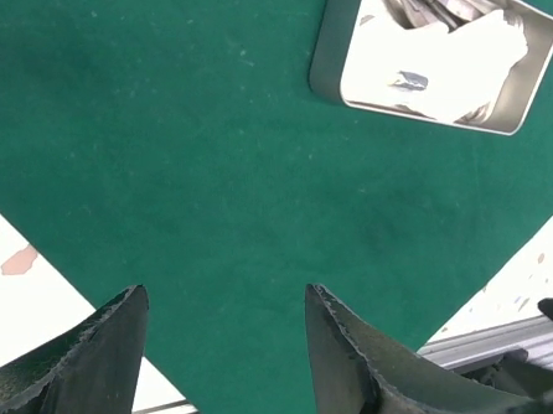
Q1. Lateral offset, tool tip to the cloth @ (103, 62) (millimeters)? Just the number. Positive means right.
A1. -60

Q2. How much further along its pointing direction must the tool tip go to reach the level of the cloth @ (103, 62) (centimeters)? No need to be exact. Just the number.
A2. 12

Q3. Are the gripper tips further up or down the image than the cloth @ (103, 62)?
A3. down

